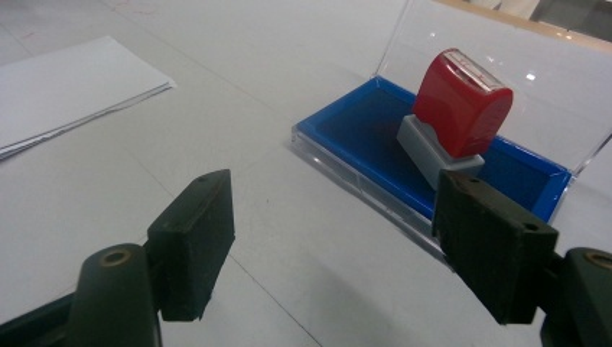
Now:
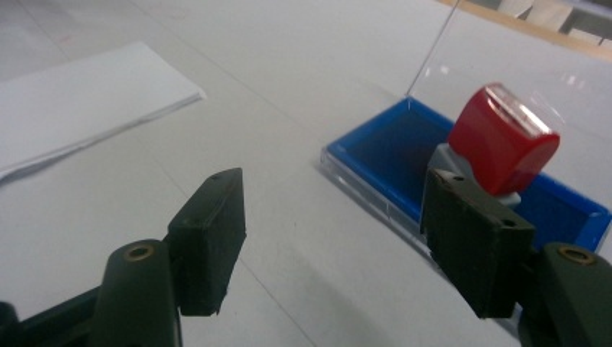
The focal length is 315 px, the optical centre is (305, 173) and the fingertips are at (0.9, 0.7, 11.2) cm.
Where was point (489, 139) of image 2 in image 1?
[449, 102]
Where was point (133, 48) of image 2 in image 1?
[100, 42]
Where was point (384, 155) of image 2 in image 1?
[354, 131]
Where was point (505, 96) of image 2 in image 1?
[462, 59]
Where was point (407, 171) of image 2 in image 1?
[377, 144]
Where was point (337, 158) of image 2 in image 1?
[308, 137]
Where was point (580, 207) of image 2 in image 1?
[541, 168]
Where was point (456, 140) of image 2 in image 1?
[420, 109]
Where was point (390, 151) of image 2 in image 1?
[359, 126]
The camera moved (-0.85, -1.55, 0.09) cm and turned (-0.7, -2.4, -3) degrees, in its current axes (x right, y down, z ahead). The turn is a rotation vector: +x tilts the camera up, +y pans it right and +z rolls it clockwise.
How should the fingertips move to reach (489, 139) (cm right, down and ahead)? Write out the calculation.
In image 1: (449, 102)
Lens distortion: small
Without the rotation = (449, 102) rotated by (0.7, 2.4, 3) degrees = (469, 105)
Parallax in y = 105 - 139 = -34 px
Pixels from centre = 105 - 173 = -68 px
Depth = (focal length * move down - pixels from centre * move ahead) / parallax = (315 * (-1.55) - (-68) * 0.09) / (-34) = (-488.25 - (-6.12)) / (-34) = -482.13 / (-34) = 14.2 cm
Right of the camera = (x - centre x) * depth / focal length = (489 - 305) * 14.2 / 315 = 8.3 cm
Down from the camera = (y - centre y) * depth / focal length = (139 - 173) * 14.2 / 315 = -1.5 cm
From the fingertips = (right, down, depth) - fingertips = (8.3, -1.5, 14.2) - (0.9, 0.7, 11.2) = (7.4, -2.2, 3.0) cm
If I closed now, would that point be between the fingertips? no
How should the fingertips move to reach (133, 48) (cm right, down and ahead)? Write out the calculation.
In image 1: (100, 42)
Lens distortion: small
Without the rotation = (100, 42) rotated by (0.7, 2.4, 3) degrees = (124, 31)
Parallax in y = 31 - 48 = -17 px
Pixels from centre = 31 - 173 = -142 px
Depth = (focal length * move down - pixels from centre * move ahead) / parallax = (315 * (-1.55) - (-142) * 0.09) / (-17) = (-488.25 - (-12.78)) / (-17) = -475.47 / (-17) = 28.0 cm
Right of the camera ≈ -15.5 cm
Down from the camera ≈ -11.1 cm
From the fingertips = (right, down, depth) - fingertips = (-15.5, -11.1, 28.0) - (0.9, 0.7, 11.2) = (-16.4, -11.8, 16.8) cm
If I closed now, would that point be between the fingertips? no
